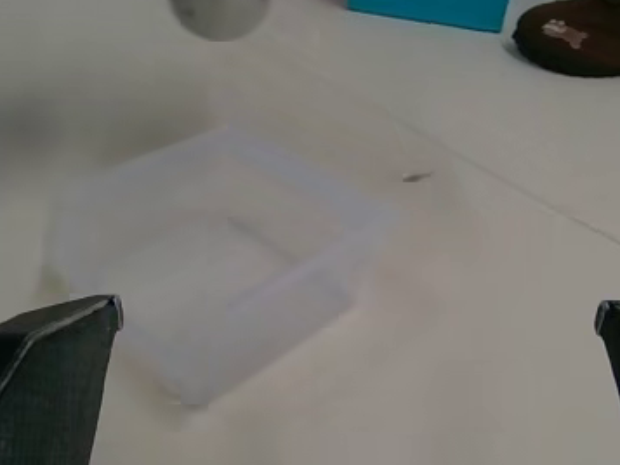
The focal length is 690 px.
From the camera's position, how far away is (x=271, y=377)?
0.888 feet

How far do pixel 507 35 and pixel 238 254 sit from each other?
0.418 metres

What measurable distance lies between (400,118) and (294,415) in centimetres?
27.5

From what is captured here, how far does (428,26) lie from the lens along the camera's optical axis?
64.1 centimetres

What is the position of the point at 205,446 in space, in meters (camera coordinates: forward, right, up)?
(0.240, -0.037, -0.076)

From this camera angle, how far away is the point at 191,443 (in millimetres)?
241

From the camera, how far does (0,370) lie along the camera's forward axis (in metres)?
0.068

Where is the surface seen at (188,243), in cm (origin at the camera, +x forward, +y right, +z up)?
(33.7, -5.8, -0.6)

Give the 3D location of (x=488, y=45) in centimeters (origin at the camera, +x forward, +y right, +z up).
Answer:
(61.4, 15.7, 16.2)

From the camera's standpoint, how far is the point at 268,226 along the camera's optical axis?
1.156 feet

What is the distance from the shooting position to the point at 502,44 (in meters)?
0.621

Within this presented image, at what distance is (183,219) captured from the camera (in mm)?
353

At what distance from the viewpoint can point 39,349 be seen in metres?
0.074

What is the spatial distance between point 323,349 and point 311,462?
0.058 meters

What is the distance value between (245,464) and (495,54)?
463mm

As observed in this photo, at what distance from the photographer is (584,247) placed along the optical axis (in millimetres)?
359
